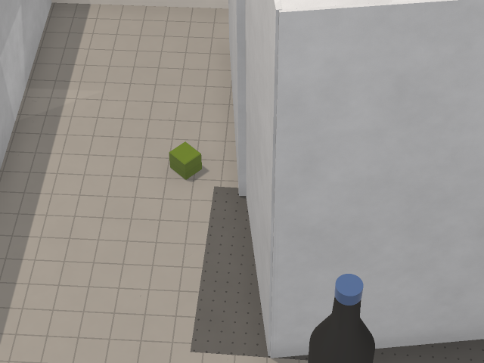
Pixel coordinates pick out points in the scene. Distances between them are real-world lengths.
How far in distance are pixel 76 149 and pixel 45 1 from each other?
36.5 cm

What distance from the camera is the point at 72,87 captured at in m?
1.748

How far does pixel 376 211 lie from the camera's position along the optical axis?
1168 millimetres

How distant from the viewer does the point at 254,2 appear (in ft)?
3.812

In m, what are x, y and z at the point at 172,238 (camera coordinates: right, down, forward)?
(-0.104, 0.086, 1.518)

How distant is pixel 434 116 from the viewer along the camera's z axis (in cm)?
106.3

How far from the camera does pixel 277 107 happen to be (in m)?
1.030

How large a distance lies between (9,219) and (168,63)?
42.5 cm

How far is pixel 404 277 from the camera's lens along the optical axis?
1268 mm

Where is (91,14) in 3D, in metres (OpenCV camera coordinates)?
(-0.281, -0.311, 1.884)

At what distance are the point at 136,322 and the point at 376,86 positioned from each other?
1.859 feet

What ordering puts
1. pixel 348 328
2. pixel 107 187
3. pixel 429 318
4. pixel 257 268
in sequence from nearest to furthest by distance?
pixel 348 328, pixel 429 318, pixel 257 268, pixel 107 187

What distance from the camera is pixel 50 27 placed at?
1.859 meters

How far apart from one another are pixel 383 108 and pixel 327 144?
0.073 m

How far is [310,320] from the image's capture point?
131.7cm

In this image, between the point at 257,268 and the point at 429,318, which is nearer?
the point at 429,318

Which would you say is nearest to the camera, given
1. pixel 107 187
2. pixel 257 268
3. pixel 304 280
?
pixel 304 280

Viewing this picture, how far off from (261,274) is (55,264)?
317 mm

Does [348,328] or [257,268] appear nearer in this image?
[348,328]

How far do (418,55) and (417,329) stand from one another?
0.488m

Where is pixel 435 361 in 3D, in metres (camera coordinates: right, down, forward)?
(0.263, 0.243, 1.370)

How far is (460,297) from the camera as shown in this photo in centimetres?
131.4

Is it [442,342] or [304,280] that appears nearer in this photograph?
[304,280]
